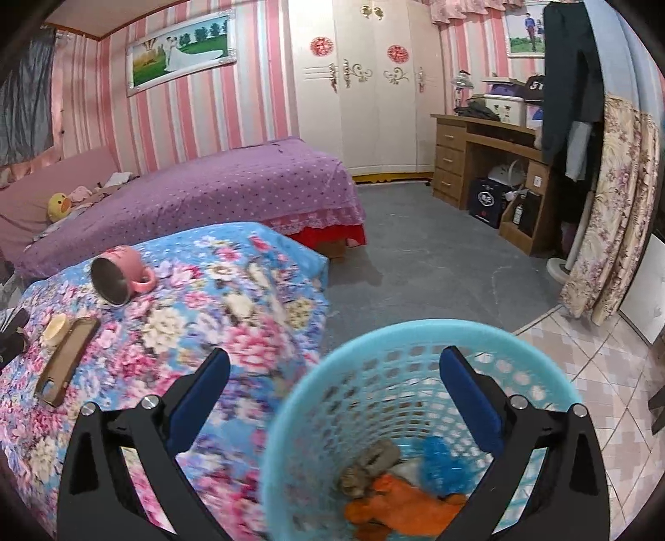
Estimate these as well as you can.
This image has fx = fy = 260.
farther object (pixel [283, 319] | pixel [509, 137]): Pixel [509, 137]
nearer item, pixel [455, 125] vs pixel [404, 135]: Pixel [455, 125]
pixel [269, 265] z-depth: 1.2 feet
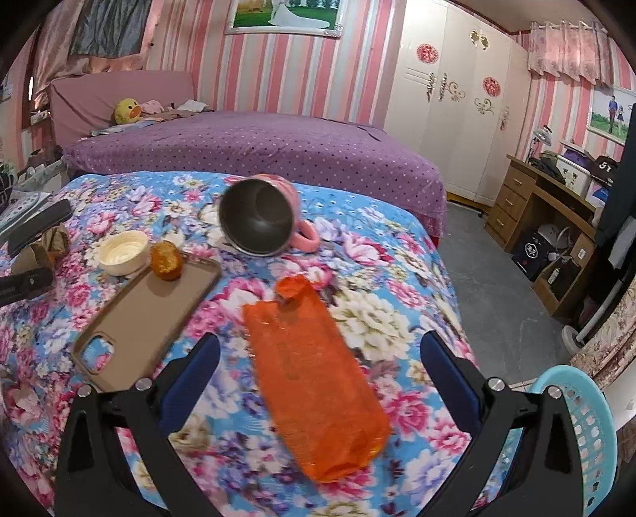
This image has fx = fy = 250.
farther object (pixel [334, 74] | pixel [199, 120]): Pixel [334, 74]
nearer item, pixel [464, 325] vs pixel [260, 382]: Pixel [260, 382]
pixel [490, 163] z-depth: 6.4 feet
